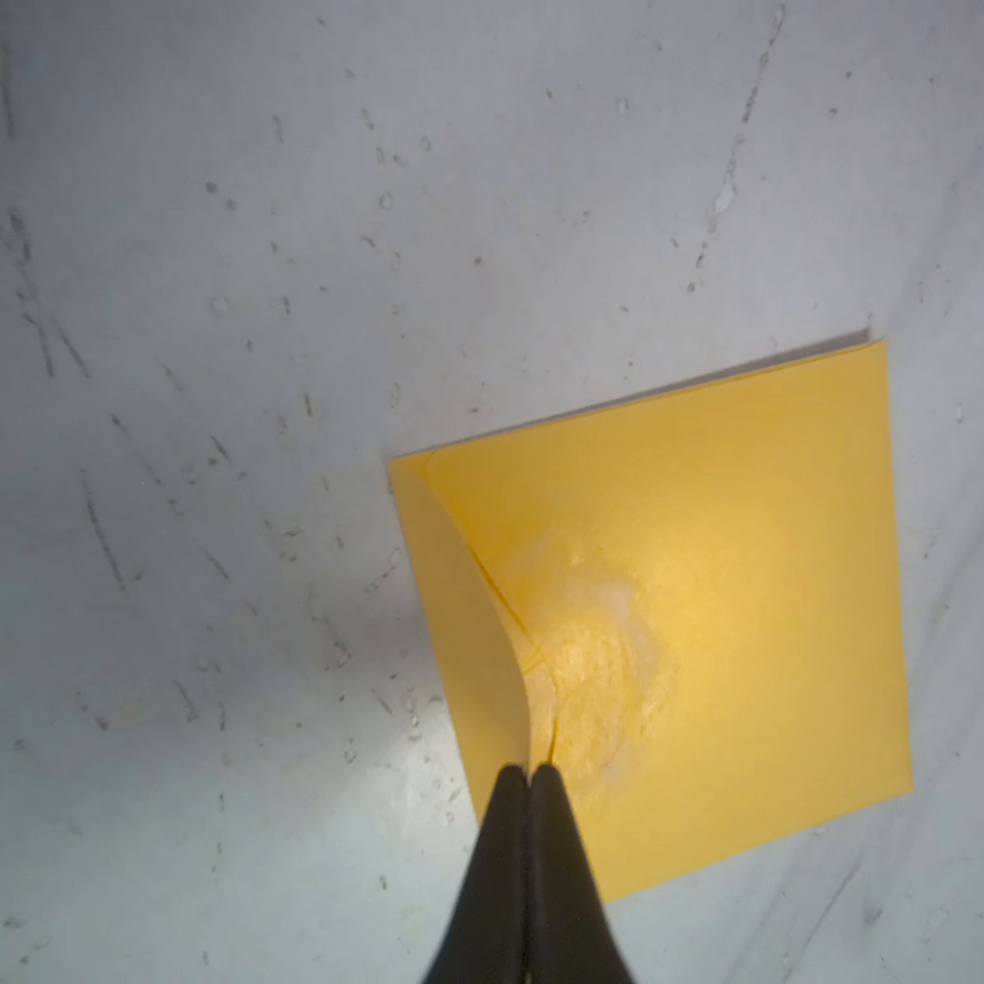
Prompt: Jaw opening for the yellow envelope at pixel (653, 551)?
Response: I'd put it at 4.4in.

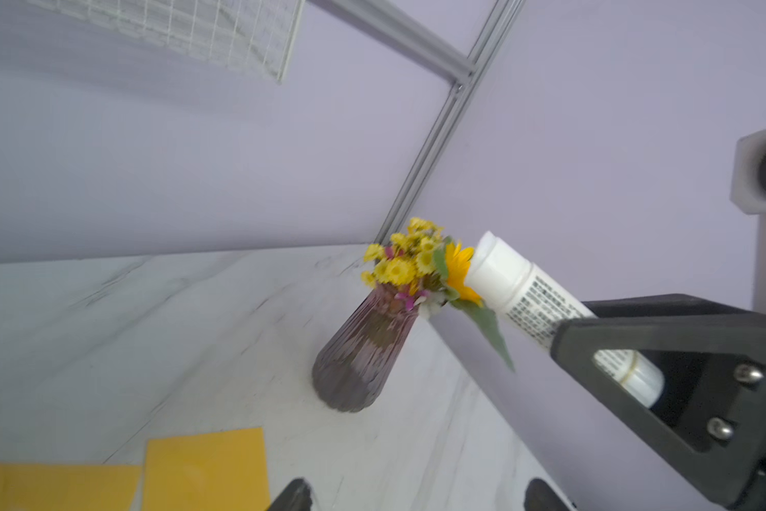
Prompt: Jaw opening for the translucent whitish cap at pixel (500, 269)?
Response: I'd put it at 0.9in.

